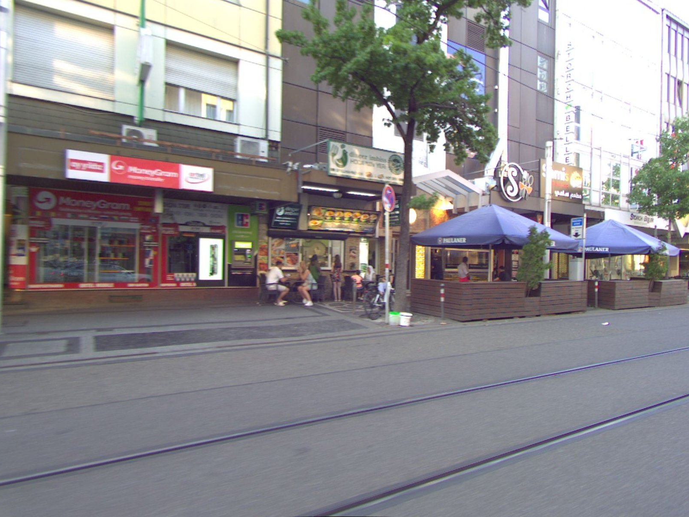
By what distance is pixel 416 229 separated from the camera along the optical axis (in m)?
17.1

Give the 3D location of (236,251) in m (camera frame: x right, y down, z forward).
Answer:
(-3.42, -0.20, 13.43)

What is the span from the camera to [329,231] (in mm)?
14796

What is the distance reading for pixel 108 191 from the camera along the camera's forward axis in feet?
37.4

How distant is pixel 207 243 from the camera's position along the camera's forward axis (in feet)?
42.0

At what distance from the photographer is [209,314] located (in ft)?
34.0

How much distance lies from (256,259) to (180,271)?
3.39 metres

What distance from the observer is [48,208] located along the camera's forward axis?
1072 centimetres

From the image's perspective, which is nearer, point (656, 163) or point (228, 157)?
point (228, 157)

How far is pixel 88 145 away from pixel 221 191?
2.91 m

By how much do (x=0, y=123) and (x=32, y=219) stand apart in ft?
11.2

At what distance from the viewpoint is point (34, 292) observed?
1057 centimetres

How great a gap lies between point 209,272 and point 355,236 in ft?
17.8

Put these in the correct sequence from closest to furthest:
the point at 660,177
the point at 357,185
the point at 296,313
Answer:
the point at 296,313
the point at 357,185
the point at 660,177

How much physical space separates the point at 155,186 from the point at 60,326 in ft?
11.7

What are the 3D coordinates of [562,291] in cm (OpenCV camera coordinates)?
(694, 100, 1353)

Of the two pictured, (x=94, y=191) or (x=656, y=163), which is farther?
(x=656, y=163)

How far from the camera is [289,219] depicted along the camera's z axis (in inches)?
546

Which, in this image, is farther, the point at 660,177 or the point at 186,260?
the point at 660,177

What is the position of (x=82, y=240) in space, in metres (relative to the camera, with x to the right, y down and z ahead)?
(-6.95, -0.46, 11.22)

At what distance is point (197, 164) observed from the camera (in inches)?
396

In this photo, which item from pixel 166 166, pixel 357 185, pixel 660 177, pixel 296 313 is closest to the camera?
pixel 166 166

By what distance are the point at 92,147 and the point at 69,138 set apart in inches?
17.2
